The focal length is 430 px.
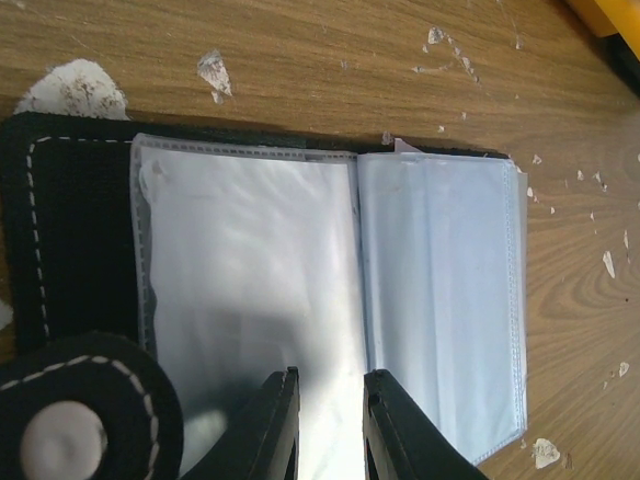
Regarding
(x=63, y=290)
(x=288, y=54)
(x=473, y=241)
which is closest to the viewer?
(x=63, y=290)

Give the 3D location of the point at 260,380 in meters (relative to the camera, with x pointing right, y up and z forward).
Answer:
(-0.013, -0.030, 0.093)

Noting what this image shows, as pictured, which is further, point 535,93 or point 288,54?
point 535,93

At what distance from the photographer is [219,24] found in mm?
93

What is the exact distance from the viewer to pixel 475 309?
132 mm

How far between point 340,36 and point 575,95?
0.525 ft

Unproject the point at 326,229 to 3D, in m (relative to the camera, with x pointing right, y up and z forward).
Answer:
(0.001, 0.002, 0.104)

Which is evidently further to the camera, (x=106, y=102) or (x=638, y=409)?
(x=638, y=409)

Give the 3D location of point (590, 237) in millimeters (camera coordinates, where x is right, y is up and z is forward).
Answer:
(144, 1, 225)

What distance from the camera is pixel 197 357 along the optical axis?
8.5 centimetres

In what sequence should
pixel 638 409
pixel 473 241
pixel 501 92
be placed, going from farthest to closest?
pixel 638 409 → pixel 501 92 → pixel 473 241

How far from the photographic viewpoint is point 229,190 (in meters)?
0.089

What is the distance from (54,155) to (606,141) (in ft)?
0.895

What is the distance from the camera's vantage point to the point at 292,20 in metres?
0.105

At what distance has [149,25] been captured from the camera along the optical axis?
0.084 metres

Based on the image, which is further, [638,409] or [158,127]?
[638,409]

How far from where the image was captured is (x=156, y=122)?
84 millimetres

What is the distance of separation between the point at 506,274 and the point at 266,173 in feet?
0.304

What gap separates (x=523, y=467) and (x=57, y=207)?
0.195 m

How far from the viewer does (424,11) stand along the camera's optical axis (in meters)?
0.137

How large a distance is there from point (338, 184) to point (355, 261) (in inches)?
0.78

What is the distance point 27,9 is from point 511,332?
15.2cm

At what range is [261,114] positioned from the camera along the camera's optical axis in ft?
0.326
